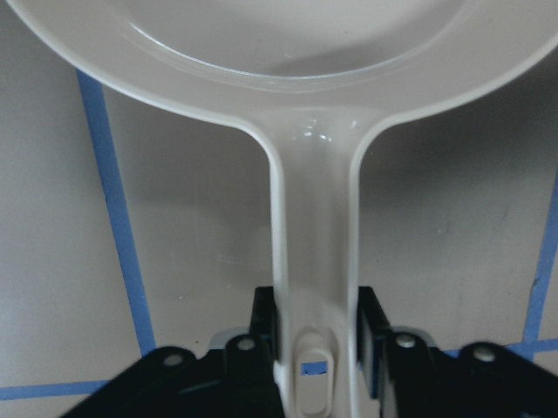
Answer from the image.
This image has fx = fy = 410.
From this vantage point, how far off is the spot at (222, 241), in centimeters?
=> 22.0cm
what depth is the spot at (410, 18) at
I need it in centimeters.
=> 18.1cm
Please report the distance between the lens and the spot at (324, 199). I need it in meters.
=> 0.151m
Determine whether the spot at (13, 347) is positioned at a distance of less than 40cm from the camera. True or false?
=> true
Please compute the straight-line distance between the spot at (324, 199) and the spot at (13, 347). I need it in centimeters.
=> 20.9cm
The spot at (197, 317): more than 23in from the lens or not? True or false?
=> false
